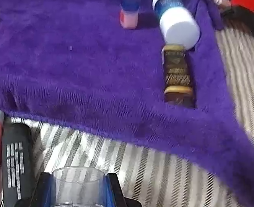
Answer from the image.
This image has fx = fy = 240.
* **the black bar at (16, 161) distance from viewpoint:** 13.4 cm
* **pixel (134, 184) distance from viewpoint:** 14.3 cm
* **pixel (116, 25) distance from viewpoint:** 25.4 cm
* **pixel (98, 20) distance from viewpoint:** 25.9 cm
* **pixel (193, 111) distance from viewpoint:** 13.6 cm
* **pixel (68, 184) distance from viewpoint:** 10.6 cm
